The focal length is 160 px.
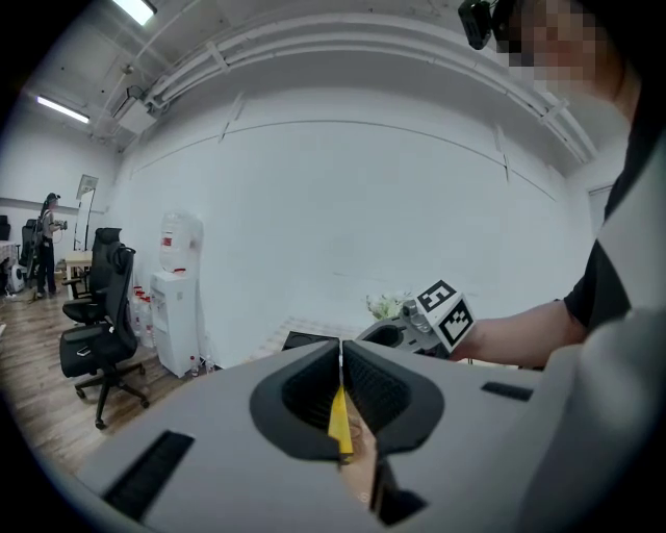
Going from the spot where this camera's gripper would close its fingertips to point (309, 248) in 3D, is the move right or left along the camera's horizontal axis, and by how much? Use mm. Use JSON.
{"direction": "left", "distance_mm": 163}

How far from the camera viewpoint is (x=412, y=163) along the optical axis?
0.876 m

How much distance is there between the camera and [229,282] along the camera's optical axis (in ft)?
3.375

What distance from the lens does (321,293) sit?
3.134 ft

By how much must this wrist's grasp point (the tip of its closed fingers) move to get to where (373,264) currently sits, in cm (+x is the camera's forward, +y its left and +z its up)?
(81.0, -22.1, 5.6)

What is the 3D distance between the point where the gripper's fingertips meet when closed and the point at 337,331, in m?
0.821

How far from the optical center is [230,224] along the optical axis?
1.020 meters

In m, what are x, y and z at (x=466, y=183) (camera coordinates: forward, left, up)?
(0.837, -0.928, 0.575)

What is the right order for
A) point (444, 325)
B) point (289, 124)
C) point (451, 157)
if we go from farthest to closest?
point (289, 124), point (451, 157), point (444, 325)

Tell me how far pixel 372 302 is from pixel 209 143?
1957 millimetres

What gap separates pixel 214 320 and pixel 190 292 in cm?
30.7

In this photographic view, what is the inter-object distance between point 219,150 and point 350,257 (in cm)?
150.9

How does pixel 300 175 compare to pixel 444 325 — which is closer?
pixel 444 325

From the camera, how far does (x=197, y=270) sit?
1061 millimetres

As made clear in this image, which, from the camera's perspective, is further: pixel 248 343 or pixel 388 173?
pixel 248 343

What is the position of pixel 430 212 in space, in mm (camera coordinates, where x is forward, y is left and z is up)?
(875, -602, 331)

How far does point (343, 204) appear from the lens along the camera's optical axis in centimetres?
92.9

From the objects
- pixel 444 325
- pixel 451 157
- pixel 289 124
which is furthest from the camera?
pixel 289 124

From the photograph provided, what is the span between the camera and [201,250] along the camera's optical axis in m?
1.060

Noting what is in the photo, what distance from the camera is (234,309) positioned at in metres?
1.029

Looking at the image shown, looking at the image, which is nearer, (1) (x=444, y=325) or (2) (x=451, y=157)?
(1) (x=444, y=325)

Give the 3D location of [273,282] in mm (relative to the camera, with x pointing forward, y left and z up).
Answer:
(988, 403, -114)

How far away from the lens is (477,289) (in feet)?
2.785

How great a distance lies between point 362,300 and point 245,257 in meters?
0.841

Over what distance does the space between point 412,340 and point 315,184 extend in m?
1.002

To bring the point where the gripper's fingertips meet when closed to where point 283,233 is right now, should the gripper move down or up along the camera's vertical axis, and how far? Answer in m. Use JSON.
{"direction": "up", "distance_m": 0.257}

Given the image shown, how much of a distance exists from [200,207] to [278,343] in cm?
130.5
